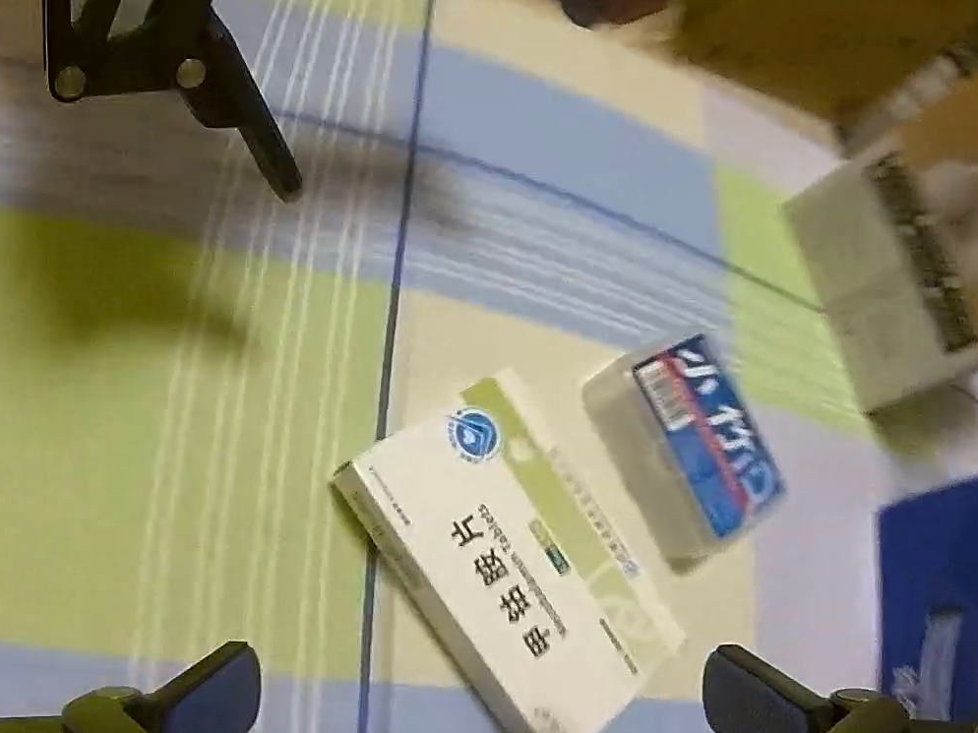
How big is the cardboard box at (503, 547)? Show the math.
Actual size ≈ 10.7 cm
Edges: (419, 422), (616, 713)
Apparent size = √((616 − 419)² + (713 − 422)²) = 351 px
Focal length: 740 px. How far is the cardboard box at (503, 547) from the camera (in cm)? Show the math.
Depth = focal length × actual size / apparent size = 740 × 10.7 / 351 = 22.6 cm
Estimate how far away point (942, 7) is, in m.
0.740
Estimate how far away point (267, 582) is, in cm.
20.8
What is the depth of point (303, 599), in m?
0.211
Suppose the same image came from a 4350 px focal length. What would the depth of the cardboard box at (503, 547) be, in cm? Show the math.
Depth = focal length × actual size / apparent size = 4350 × 10.7 / 351 = 132.6 cm
